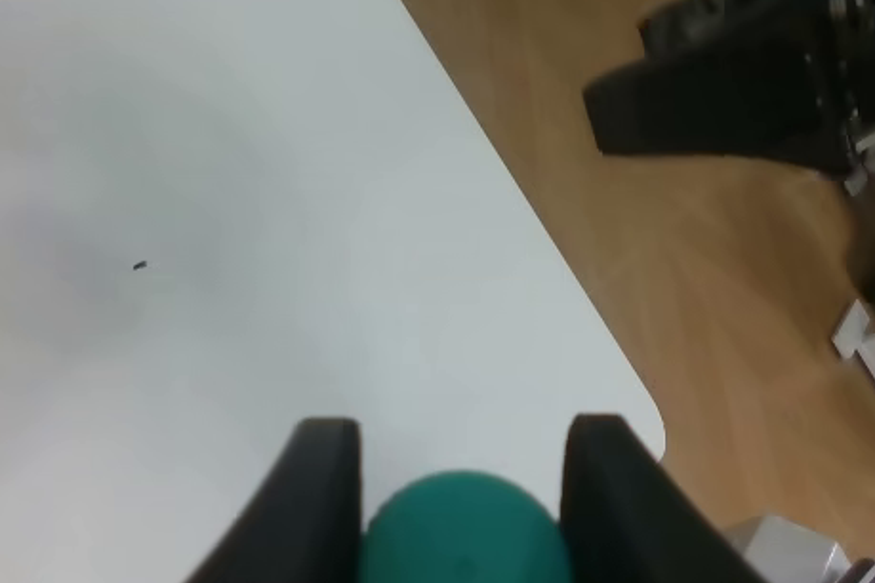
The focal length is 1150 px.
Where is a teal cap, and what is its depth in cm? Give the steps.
Location: (433, 540)
Opposite edges: (359, 570), (570, 570)
Apparent size = 570 - 359 = 211 px
True size: about 1.9 cm
Distance from the camera = focal length * true size / apparent size = 1150 * 1.9 / 211 = 10.4 cm
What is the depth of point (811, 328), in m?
2.203
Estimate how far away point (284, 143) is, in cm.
54.1
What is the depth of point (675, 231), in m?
1.964
